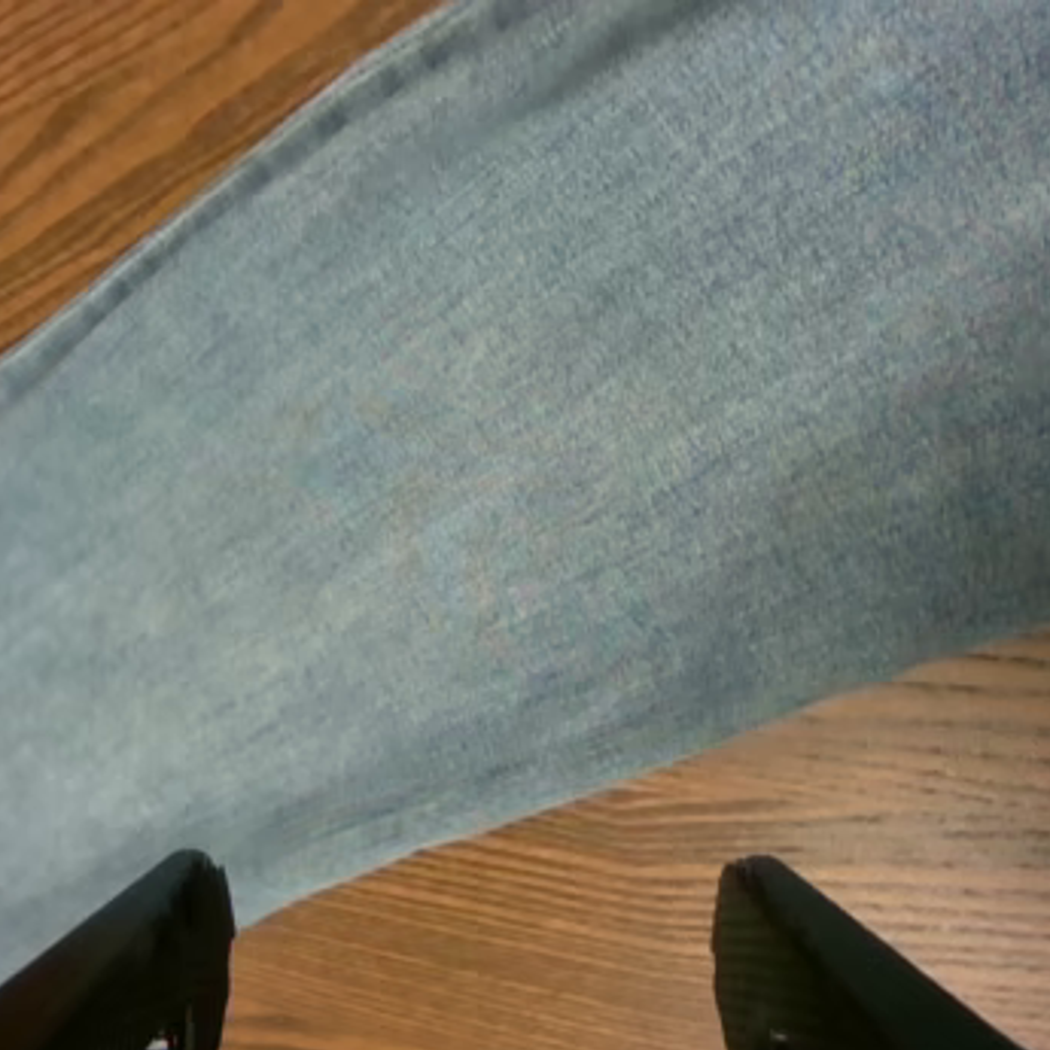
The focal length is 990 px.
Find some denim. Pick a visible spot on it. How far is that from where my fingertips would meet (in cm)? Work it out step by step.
Where the fingertips would meet: pixel (467, 906), depth: about 9.5 cm
Denim: pixel (731, 345), depth: about 18.9 cm
Ahead = object depth - fingertip depth = 18.9 - 9.5 = 9.4 cm
Right of the fingertips: about 5.1 cm
Down from the fingertips: about -7.3 cm
Total distance = sqrt(ahead^2 + right^2 + down^2) = sqrt(9.4^2 + 5.1^2 + (-7.3)^2) = 12.9 cm
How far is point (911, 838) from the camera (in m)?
0.197
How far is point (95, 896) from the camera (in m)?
0.363
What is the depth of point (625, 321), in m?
0.199
